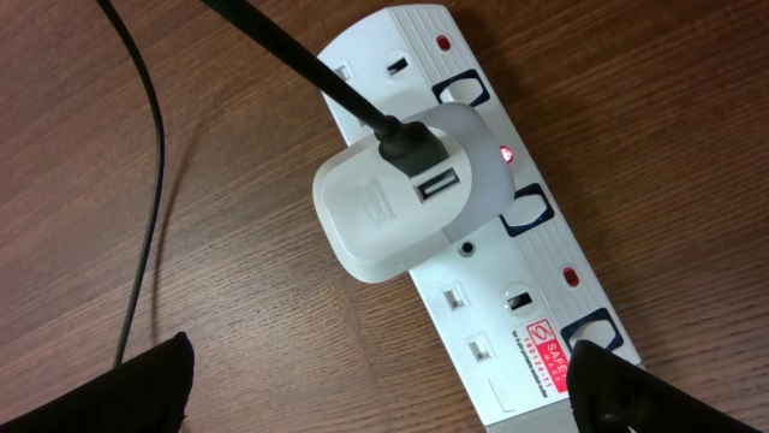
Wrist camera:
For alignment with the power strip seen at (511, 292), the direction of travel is right.
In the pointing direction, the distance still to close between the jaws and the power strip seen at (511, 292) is 54 millimeters.
